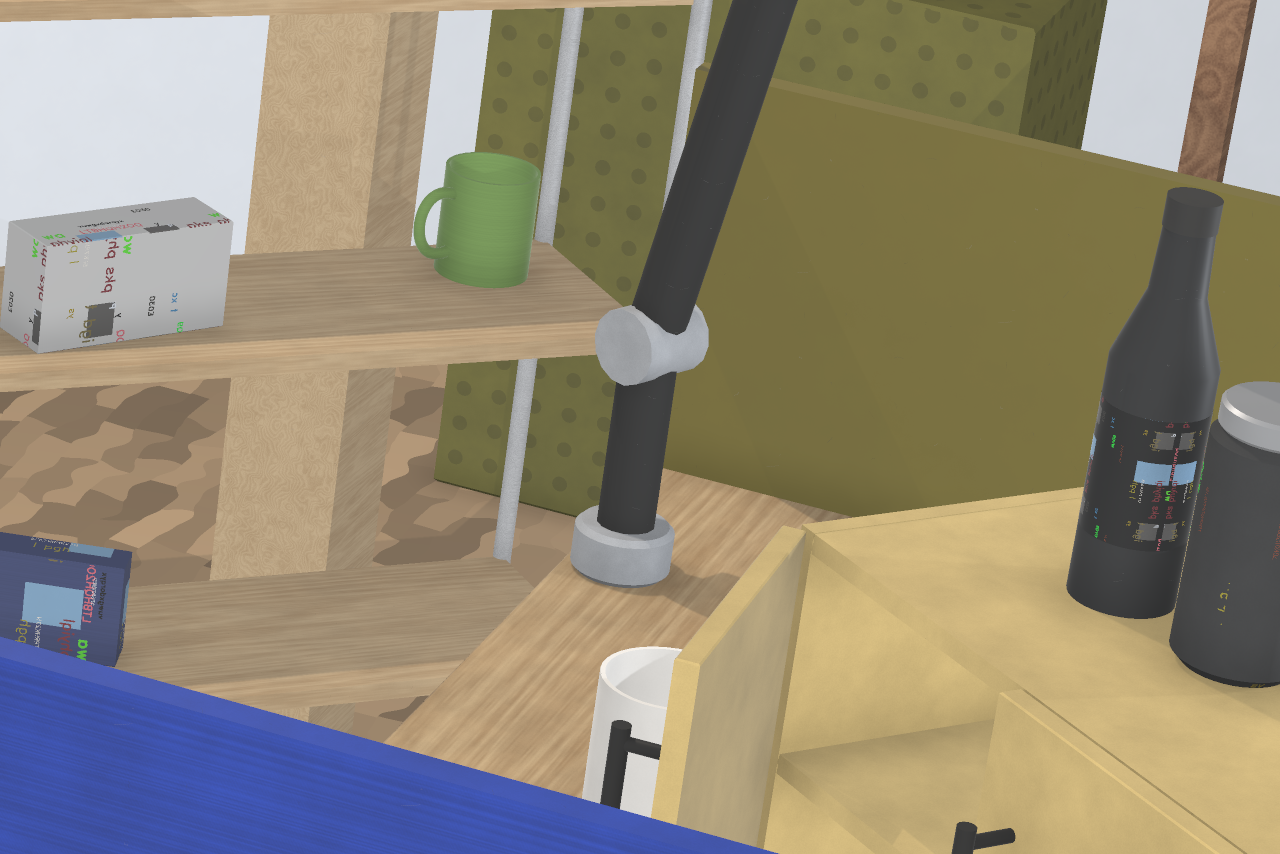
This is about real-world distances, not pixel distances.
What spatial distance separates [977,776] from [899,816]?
0.253 ft

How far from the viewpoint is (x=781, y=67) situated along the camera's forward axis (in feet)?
16.153

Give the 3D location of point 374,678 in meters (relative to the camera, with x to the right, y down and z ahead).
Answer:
(-0.226, 0.214, 3.995)

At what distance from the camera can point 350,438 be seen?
14.310 feet

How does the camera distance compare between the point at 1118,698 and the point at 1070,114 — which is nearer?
the point at 1118,698

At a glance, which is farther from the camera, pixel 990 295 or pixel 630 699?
pixel 990 295

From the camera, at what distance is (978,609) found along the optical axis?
2.504m

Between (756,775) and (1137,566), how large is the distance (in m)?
0.251

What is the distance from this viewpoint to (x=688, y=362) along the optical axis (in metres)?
3.122

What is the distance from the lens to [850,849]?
2679 millimetres

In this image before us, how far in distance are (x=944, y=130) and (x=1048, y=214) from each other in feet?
0.300

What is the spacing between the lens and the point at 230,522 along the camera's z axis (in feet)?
14.448

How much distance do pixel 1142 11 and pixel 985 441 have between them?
2.875 meters

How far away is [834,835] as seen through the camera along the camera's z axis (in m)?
2.667

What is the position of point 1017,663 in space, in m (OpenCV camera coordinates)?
(0.197, 0.123, 2.447)

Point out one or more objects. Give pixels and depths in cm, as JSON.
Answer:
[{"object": "bottle", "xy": [1152, 426], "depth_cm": 247.7}]

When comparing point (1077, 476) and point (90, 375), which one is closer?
point (1077, 476)

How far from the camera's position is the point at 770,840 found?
2642 mm
